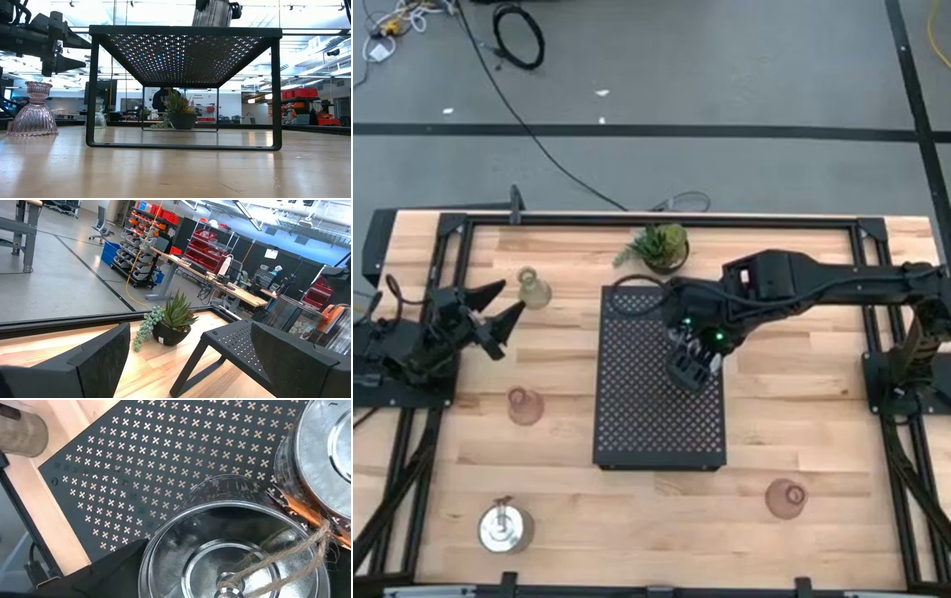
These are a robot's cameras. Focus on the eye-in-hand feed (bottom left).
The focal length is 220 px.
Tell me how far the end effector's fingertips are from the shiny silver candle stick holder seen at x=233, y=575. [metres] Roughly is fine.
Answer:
0.03
